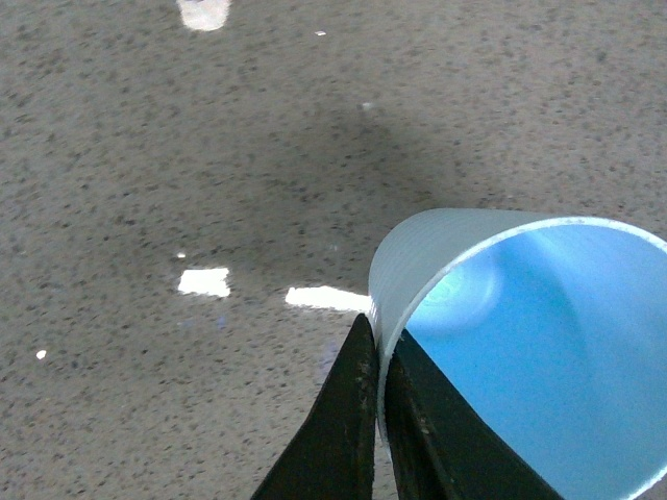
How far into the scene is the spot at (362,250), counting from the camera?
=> Close to 194 mm.
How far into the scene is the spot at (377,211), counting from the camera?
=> Close to 192 mm.
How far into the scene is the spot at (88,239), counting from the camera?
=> Close to 172 mm.
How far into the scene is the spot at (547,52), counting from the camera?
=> Close to 193 mm.
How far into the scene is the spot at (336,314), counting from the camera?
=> Close to 197 mm.
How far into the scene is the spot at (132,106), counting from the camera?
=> Close to 167 mm.
